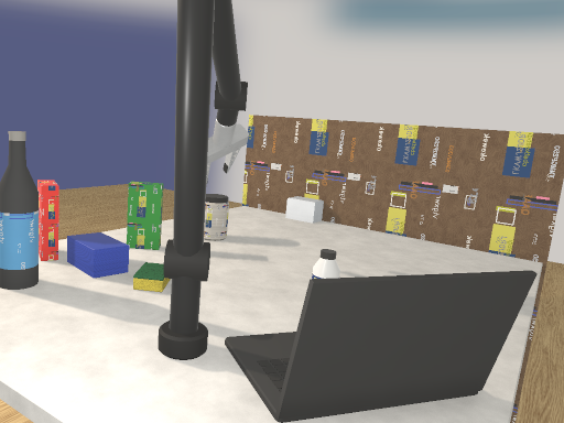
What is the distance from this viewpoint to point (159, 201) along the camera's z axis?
1.21m

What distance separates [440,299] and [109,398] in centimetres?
41.6

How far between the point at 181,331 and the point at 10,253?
1.343 feet

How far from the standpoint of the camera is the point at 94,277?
3.201 ft

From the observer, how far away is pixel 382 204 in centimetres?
174.7

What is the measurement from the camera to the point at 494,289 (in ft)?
2.00

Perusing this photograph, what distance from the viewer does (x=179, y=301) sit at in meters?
0.69

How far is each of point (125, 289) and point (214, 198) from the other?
1.595ft

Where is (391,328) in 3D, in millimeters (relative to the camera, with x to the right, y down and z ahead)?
(125, 136, 572)

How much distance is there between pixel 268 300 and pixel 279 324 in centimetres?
11.6

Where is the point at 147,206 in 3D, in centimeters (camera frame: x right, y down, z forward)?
(-35.2, -1.2, 121.1)

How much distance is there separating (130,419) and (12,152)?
567mm

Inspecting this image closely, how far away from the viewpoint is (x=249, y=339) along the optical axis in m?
0.76

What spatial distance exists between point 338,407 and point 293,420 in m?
0.06

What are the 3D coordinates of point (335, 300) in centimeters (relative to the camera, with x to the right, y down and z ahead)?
(5.5, 9.4, 51.8)

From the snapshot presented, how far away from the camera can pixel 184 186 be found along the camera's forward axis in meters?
0.63

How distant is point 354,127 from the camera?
5.789ft

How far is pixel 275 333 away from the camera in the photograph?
0.79m
